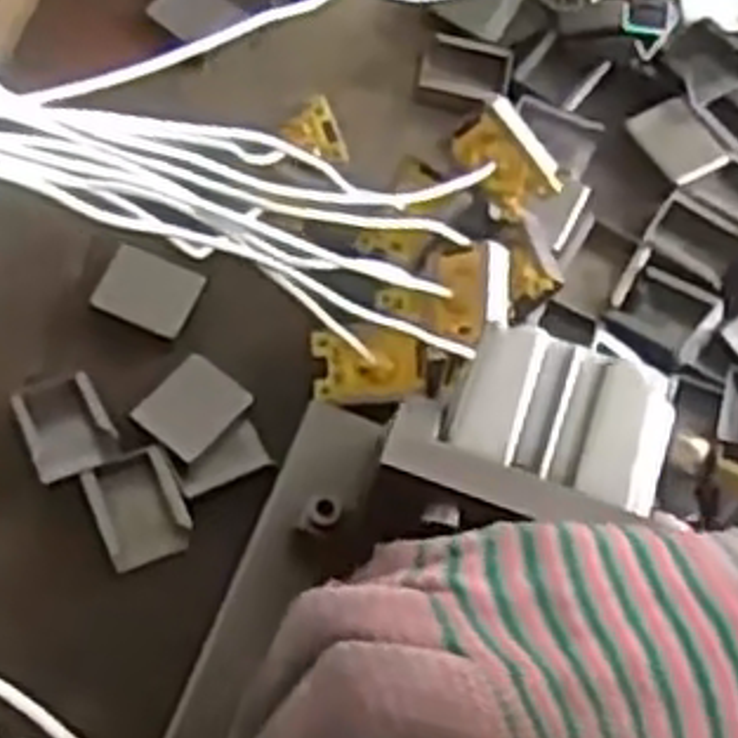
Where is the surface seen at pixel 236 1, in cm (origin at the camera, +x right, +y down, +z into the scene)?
(-5.0, -14.0, 52.8)

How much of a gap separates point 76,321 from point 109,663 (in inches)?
4.57

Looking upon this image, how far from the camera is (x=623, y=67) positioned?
0.534 m

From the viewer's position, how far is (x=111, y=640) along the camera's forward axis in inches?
16.91

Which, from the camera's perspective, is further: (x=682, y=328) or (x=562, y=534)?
(x=682, y=328)

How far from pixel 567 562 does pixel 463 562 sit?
0.077 feet

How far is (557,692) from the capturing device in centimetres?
28.3

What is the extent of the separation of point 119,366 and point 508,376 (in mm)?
147

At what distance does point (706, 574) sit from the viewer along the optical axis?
31.0cm

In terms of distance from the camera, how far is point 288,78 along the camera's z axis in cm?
51.0

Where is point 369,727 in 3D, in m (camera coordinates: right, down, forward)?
(0.000, 0.069, 0.275)

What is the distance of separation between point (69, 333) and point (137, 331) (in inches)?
0.96

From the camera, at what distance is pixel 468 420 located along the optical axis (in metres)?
0.367

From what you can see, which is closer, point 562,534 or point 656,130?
point 562,534

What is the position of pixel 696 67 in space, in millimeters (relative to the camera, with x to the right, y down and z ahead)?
(123, -113, 530)

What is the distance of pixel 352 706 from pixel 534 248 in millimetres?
233

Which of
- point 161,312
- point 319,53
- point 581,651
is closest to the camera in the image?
point 581,651

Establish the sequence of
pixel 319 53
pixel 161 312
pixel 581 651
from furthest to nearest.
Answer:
pixel 319 53
pixel 161 312
pixel 581 651

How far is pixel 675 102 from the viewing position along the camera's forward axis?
1.713ft

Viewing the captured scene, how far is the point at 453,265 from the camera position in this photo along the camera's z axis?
1.458 feet

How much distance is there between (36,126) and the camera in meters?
0.336

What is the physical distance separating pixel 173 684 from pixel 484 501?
13.3 cm

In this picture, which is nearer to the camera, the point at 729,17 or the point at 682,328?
the point at 682,328
